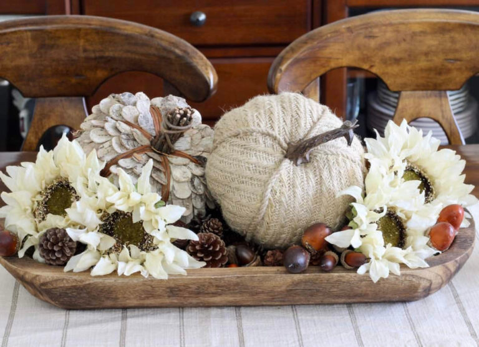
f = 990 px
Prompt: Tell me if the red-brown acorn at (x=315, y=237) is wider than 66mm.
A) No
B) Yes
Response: A

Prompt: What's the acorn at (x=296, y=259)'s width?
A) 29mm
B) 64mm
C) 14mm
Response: A

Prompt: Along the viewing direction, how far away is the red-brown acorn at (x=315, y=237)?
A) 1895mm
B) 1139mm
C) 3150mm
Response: B

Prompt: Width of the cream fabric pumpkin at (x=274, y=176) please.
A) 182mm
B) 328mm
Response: A

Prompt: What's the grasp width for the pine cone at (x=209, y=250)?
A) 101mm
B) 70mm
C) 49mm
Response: C

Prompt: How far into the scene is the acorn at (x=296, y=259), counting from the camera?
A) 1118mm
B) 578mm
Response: A

